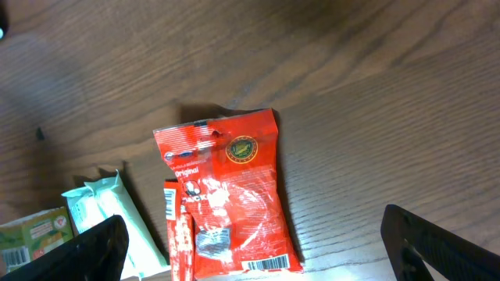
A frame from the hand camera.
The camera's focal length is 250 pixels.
(1) Would it be wrong to say the gripper is to the left of the red pouch @ (180, 218) in the wrist camera image?
A. yes B. no
Solution: A
(2) Seen from the camera, does reaching the red pouch @ (180, 218) from its right put the hand between the green packet @ (99, 200) and the red pouch @ (180, 218)?
A. yes B. no
Solution: B
